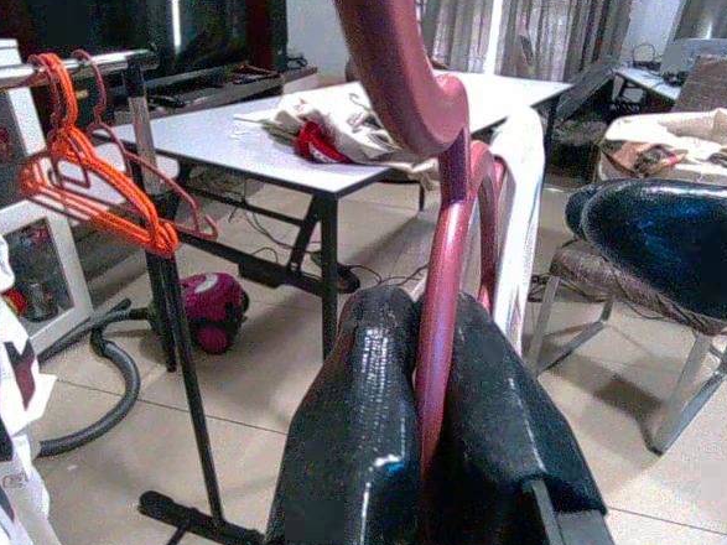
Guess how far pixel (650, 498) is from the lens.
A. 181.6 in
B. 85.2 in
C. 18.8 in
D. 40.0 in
D. 40.0 in

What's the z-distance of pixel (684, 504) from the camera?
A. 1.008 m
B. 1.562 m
A. 1.008 m

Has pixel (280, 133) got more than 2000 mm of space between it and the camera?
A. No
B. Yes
A. No

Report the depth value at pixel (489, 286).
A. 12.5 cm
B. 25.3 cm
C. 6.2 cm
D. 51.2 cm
A. 12.5 cm

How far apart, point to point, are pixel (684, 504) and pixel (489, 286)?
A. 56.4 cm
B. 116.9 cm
B. 116.9 cm

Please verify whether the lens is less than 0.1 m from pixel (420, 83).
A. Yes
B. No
A. Yes

